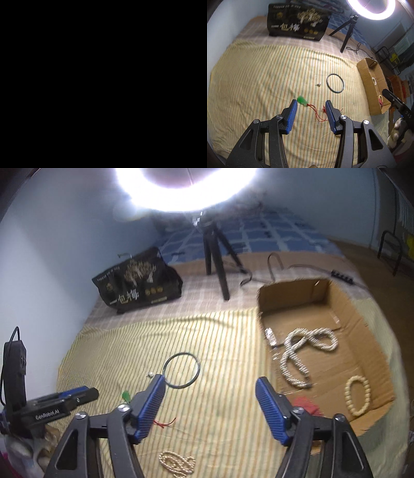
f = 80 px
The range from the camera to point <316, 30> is 27.5 centimetres.
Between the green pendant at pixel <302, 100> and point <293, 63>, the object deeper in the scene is point <293, 63>.
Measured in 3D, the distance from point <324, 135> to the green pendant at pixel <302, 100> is 11.9 centimetres.
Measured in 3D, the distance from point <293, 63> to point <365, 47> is 61.6 centimetres.
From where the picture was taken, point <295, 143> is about 15.5 centimetres away.
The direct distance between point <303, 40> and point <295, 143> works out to 35.7 centimetres.
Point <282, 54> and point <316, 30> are 16.7 centimetres apart.
